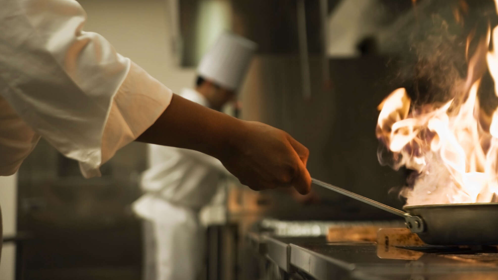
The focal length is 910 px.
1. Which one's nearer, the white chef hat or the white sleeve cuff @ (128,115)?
the white sleeve cuff
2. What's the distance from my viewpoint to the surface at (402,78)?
roughly 1.97m
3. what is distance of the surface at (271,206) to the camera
roughly 3.18m
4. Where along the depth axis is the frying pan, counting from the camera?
roughly 1.23m
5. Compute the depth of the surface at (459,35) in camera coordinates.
roughly 2.13m
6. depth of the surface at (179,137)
roughly 1.29m
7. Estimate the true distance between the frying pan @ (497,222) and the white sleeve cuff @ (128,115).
roughly 0.52m
